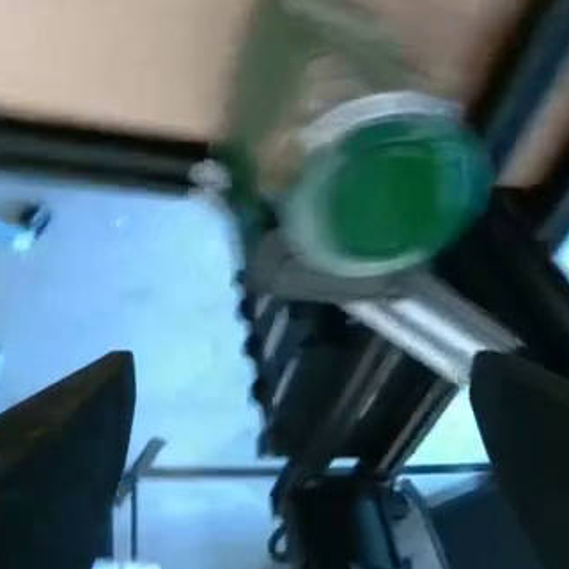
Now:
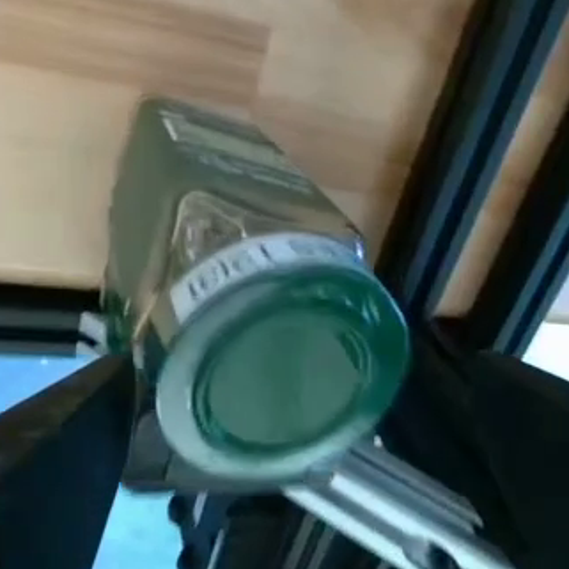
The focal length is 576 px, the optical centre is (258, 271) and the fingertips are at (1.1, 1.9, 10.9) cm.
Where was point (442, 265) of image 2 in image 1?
[517, 135]
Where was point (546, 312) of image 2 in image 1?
out of view
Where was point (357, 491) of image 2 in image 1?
[422, 315]
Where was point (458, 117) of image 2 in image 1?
out of view
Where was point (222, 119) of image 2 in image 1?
out of view
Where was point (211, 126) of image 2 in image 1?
[326, 4]
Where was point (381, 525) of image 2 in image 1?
[439, 342]
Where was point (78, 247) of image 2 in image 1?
[198, 103]
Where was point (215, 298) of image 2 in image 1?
[336, 139]
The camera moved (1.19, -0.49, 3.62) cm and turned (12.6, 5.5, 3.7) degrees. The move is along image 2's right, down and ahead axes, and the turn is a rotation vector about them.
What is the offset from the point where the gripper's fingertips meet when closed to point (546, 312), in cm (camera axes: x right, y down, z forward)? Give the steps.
Same point in image 1: out of view, so can't triangulate
Depth by eye ≈ 24.0 cm
Right of the camera = (x - centre x) · depth / focal length = (546 - 258) · 24.0 / 576 = 12.0 cm
Down from the camera = (y - centre y) · depth / focal length = (312 - 271) · 24.0 / 576 = 1.7 cm
From the fingertips = (right, down, depth) - fingertips = (12.0, 1.7, 24.0) - (1.1, 1.9, 10.9) = (10.9, -0.2, 13.1) cm
Between the fingers? no
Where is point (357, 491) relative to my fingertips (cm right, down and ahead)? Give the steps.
Same point in image 1: (422, 315)
Lens distortion: small
With the camera's turn undone = (422, 315) rotated by (-12.6, -5.5, -3.7) degrees = (375, 435)
Shift in y = 435 - 491 = -56 px
Pixels from centre = 435 - 271 = 164 px
Depth = (focal length · move down - pixels from centre · move ahead) / shift = (576 · (-0.49) - 164 · 3.62) / (-56) = (-282.24 - 593.68) / (-56) = -875.92 / (-56) = 15.6 cm
Right of the camera = (x - centre x) · depth / focal length = (357 - 258) · 15.6 / 576 = 2.7 cm
Down from the camera = (y - centre y) · depth / focal length = (491 - 271) · 15.6 / 576 = 6.0 cm
From the fingertips = (right, down, depth) - fingertips = (2.7, 6.0, 15.6) - (1.1, 1.9, 10.9) = (1.6, 4.1, 4.7) cm
Between the fingers? no
